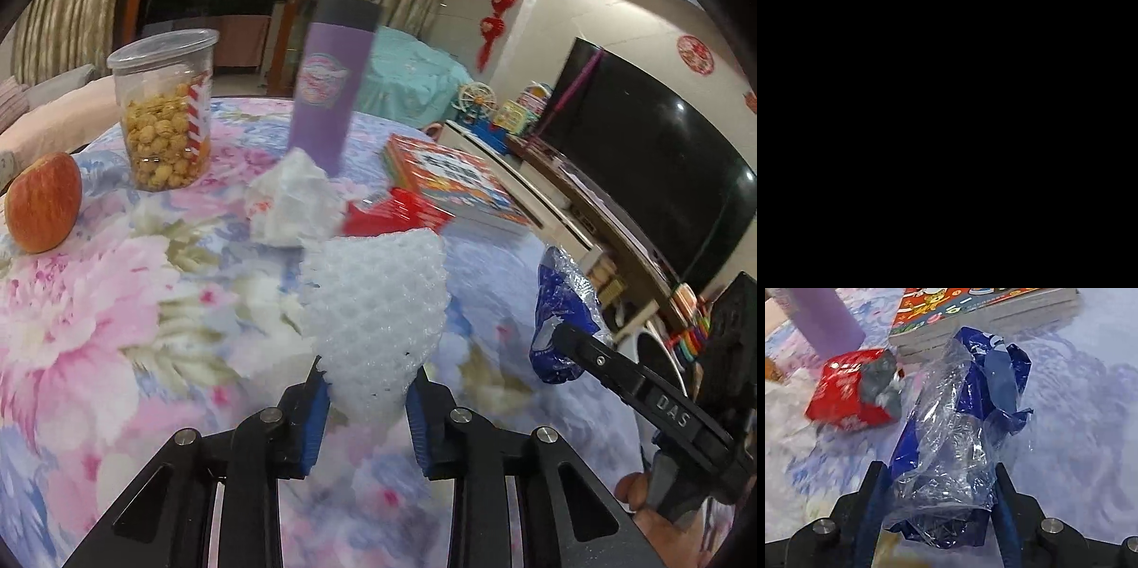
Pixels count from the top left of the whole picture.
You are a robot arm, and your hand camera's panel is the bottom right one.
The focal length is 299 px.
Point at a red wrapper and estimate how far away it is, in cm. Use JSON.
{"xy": [850, 393], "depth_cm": 20.1}
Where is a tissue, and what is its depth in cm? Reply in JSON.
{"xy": [773, 403], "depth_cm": 23.5}
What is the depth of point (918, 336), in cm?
24.3
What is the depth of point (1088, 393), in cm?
15.7
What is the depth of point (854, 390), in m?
0.199
